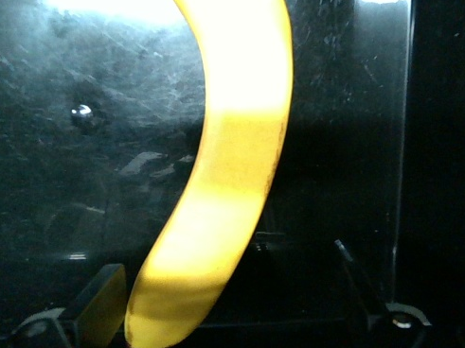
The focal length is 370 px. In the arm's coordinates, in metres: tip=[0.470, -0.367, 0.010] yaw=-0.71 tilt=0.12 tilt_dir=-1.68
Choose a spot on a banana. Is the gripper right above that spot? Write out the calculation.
Banana: pixel (236, 109)
Where the gripper would land: (235, 258)
Error right in the image ~ 0.003 m
Error up in the image ~ 0.076 m
Image right, in the arm's axes = (cos(yaw), sin(yaw)) = (cos(-0.71), sin(-0.71)) = (0.758, -0.652)
Image up, in the arm's axes = (-sin(yaw), cos(yaw)) = (0.652, 0.758)
Move = error right * image right + error up * image up = 0.003 * (0.758, -0.652) + 0.076 * (0.652, 0.758) = (0.052, 0.056) m
New position = tip + move = (0.470, -0.367) + (0.052, 0.056) = (0.522, -0.311) m
Distance to move = sqrt(0.052**2 + 0.056**2) = 0.076 m
Lined up (within 0.02 m)? 0.076 >= 0.02, so no
